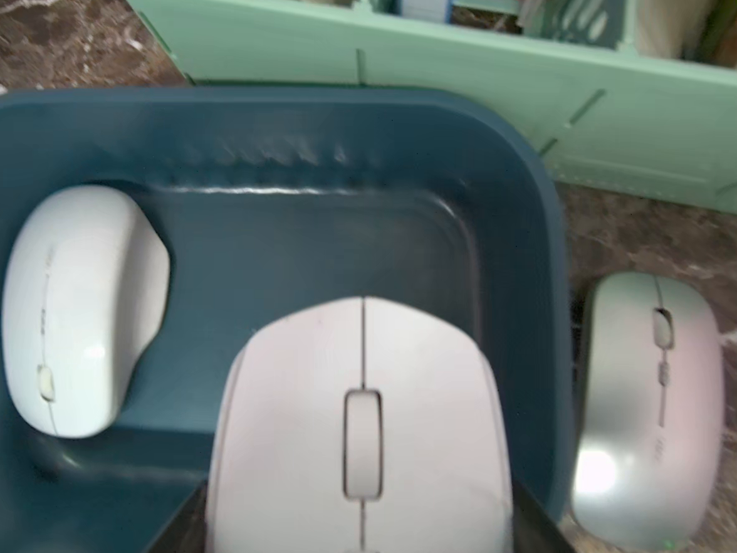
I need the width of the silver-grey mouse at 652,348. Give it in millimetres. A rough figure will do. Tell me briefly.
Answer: Approximately 56 mm.
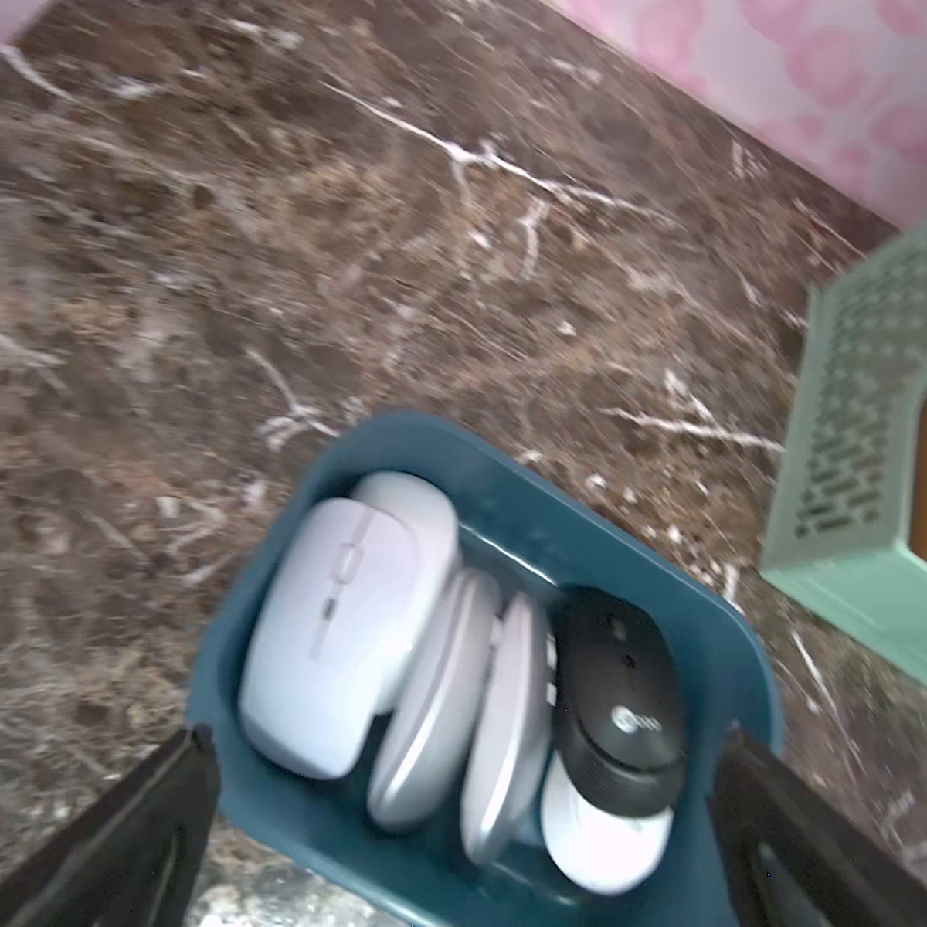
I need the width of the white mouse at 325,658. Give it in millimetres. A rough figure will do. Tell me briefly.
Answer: Approximately 60 mm.
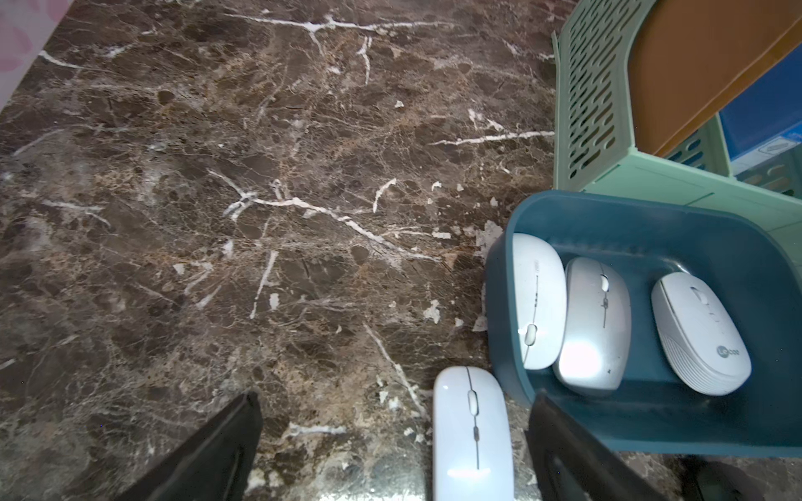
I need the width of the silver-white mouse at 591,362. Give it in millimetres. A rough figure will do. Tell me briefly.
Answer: Approximately 55 mm.
